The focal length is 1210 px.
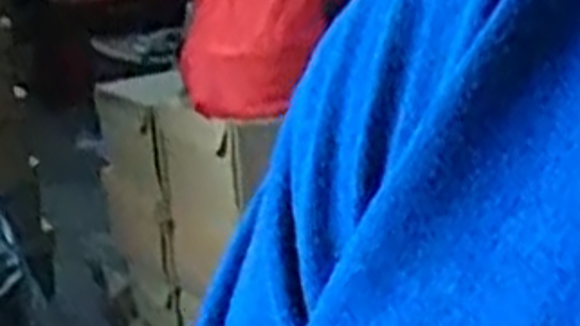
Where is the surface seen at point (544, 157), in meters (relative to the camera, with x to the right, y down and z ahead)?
(0.041, -0.001, 0.197)

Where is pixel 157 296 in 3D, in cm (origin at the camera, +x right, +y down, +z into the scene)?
(-14.1, 14.2, 129.0)

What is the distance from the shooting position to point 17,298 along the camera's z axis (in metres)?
1.780

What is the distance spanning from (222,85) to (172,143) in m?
0.142

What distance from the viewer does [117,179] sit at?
1374mm

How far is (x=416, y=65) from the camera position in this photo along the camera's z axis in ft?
0.728

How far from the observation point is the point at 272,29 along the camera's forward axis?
1130mm

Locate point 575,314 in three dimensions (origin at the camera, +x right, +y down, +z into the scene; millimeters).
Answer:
(43, 23, 184)

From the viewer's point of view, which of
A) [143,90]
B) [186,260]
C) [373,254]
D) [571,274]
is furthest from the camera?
[143,90]

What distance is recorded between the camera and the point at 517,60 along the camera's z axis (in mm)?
199

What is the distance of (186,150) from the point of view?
1267 mm

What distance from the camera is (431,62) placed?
8.64 inches

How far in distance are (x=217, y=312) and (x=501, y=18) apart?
0.122 m

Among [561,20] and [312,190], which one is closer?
[561,20]

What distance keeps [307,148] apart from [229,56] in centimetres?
90.6

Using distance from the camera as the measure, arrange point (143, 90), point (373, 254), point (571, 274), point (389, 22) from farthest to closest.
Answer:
point (143, 90), point (389, 22), point (373, 254), point (571, 274)

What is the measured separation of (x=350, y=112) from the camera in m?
0.232

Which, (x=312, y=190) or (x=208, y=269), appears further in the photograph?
(x=208, y=269)

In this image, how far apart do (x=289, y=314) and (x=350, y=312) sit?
3.1 centimetres

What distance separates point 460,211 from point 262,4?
946 mm

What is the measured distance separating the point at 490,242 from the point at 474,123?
0.065 ft

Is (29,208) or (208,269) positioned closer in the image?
(208,269)

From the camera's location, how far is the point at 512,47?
0.653 feet
